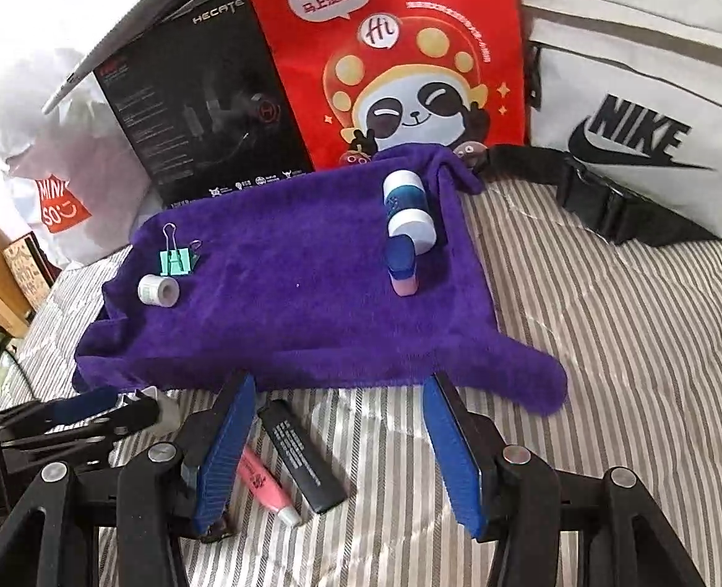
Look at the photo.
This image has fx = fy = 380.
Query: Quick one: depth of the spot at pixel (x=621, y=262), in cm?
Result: 24.9 cm
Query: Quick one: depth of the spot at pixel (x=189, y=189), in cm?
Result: 42.5 cm
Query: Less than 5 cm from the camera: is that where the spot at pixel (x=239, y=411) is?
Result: No
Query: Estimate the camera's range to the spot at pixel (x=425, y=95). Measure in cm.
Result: 31.1 cm
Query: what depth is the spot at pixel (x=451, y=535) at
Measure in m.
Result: 0.165 m
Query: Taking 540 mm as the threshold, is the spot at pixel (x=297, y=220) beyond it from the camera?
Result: No
